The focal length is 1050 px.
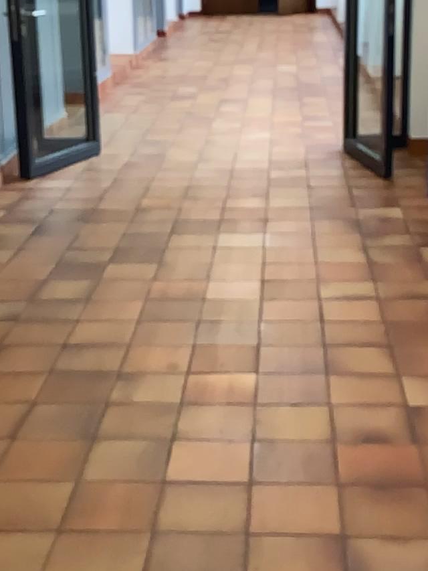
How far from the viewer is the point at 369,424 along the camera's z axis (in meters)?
3.37

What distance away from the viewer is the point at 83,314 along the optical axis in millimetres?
4344

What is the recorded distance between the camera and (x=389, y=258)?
4956 mm

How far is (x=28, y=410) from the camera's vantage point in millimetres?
3521

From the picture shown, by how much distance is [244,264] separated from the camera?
16.1 feet

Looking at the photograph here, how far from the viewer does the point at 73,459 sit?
3.19 m

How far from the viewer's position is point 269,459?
3.17 metres

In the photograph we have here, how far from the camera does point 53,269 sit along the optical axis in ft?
16.0
